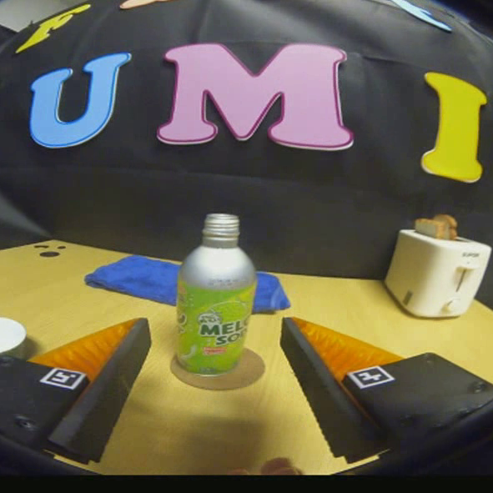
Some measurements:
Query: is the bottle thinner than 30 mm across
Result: No
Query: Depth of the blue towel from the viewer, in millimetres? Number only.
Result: 458
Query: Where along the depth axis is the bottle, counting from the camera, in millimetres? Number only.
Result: 201
